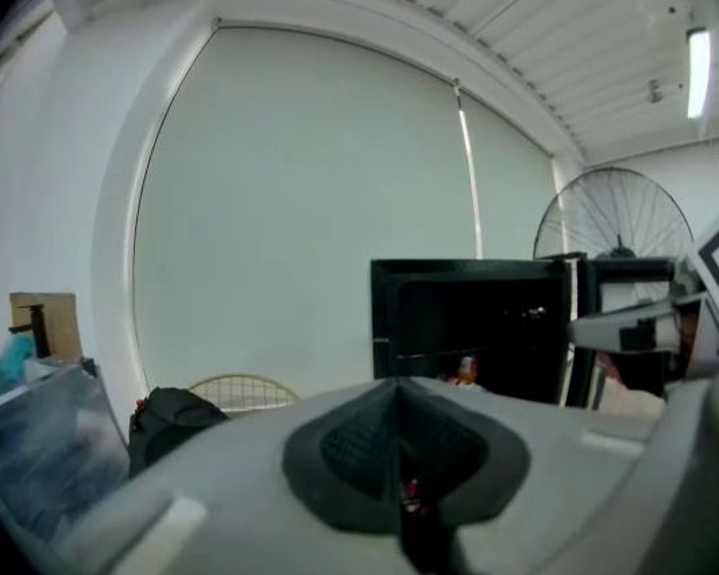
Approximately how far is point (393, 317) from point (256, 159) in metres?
0.880

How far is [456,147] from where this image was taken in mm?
1067

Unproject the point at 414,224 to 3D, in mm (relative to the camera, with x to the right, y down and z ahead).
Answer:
(276, -319, 976)

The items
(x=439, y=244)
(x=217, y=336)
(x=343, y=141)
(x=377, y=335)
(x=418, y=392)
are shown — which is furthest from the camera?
(x=439, y=244)

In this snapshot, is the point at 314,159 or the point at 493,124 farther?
the point at 493,124

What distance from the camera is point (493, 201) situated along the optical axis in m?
1.176

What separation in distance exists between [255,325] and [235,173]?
61.7 centimetres

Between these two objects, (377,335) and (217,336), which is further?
(217,336)

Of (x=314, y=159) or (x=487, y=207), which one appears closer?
(x=314, y=159)

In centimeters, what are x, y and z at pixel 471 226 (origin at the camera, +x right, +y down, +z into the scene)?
(68.3, -38.0, 110.5)

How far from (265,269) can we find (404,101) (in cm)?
122.0

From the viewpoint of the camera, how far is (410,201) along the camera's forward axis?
966 millimetres

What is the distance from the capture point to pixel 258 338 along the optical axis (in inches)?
30.57

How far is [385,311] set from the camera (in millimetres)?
272

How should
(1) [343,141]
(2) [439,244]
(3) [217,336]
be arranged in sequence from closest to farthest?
(3) [217,336]
(1) [343,141]
(2) [439,244]

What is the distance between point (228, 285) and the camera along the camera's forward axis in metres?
0.737

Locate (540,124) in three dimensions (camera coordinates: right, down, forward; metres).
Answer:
(1.858, -1.747, 1.275)

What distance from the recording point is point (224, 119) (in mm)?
673

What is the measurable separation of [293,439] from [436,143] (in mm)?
1406

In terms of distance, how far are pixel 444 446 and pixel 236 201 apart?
934mm

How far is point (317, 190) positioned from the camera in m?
0.824

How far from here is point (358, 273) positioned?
894mm

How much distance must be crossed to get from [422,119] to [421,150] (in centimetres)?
25.2
